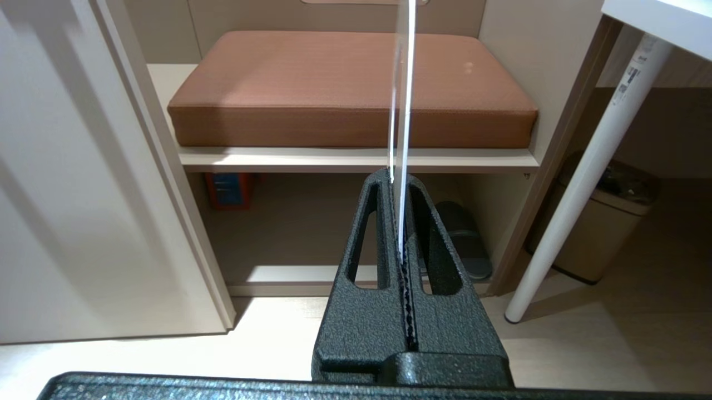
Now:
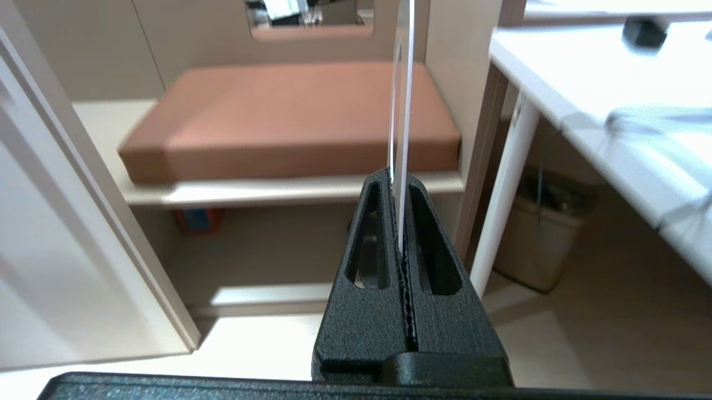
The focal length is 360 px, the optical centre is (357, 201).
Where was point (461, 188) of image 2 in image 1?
[537, 167]
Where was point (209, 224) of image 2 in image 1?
[242, 199]
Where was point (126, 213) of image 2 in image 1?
[181, 174]
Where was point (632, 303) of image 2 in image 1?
[681, 297]
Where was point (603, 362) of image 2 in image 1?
[658, 356]
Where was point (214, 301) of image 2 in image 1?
[251, 279]
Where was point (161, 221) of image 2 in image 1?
[194, 193]
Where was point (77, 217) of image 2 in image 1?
[130, 176]
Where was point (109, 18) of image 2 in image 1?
out of view
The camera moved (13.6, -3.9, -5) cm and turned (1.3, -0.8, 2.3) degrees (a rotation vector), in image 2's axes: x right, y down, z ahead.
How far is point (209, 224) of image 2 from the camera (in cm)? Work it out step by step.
Same point in image 1: (242, 199)
Lens distortion: small
With the camera's turn undone = (242, 199) rotated by (-1.3, 0.8, -2.3) degrees = (248, 212)
Shift in x = 248 − 209 = 39 px
Pixels from centre = 248 − 357 = -109 px
Depth = (focal length × move right − pixels from centre × move ahead) ÷ shift = (360 × 13.6 − (-109) × (-5)) ÷ 39 = (4896 − 545) ÷ 39 = 4351 ÷ 39 = 111.6 cm
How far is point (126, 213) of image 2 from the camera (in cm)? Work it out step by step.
Same point in image 1: (181, 174)
Lens distortion: small
With the camera's turn undone = (181, 174) rotated by (-1.3, 0.8, -2.3) degrees = (187, 189)
Shift in x = 187 − 126 = 61 px
Pixels from centre = 187 − 357 = -170 px
Depth = (focal length × move right − pixels from centre × move ahead) ÷ shift = (360 × 13.6 − (-170) × (-5)) ÷ 61 = (4896 − 850) ÷ 61 = 4046 ÷ 61 = 66.3 cm
